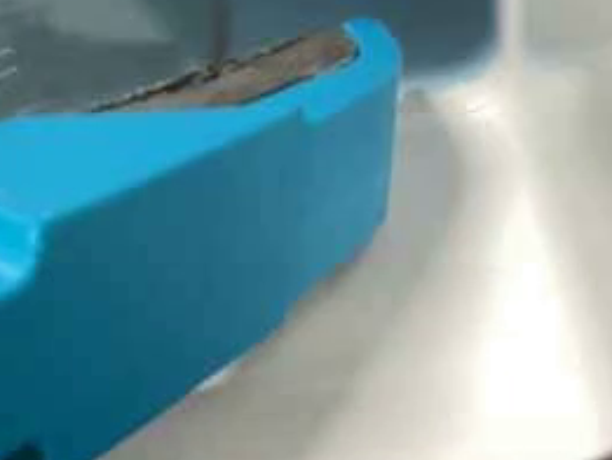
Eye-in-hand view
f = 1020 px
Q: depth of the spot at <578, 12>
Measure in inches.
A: 5.2
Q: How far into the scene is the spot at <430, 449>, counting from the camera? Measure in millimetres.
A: 146
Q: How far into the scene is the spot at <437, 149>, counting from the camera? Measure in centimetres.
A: 18.6
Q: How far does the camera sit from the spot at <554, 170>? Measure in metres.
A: 0.159
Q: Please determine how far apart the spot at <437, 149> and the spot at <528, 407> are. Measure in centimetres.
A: 5.6
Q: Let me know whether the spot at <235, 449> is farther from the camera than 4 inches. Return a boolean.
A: True
